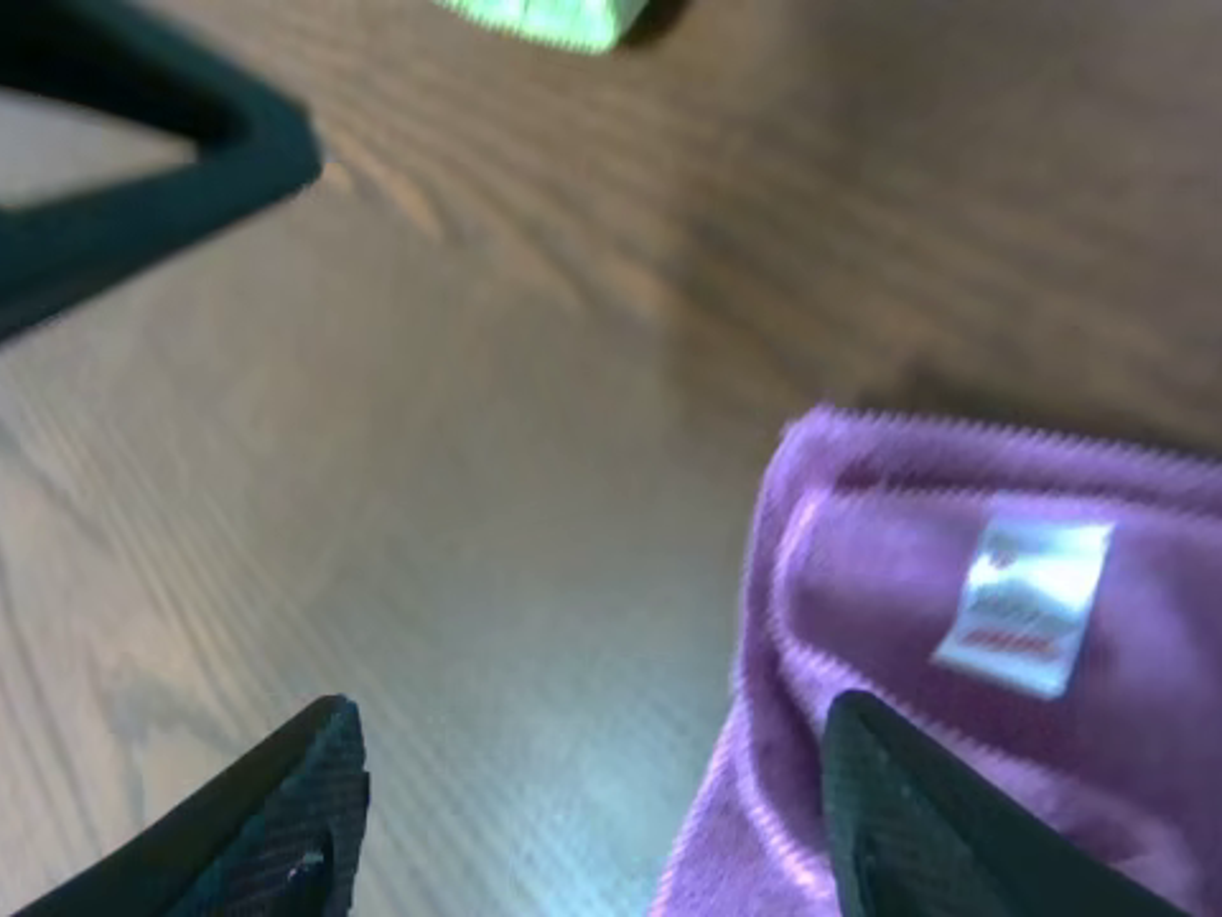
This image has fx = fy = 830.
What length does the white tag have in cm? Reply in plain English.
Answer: 3.1 cm.
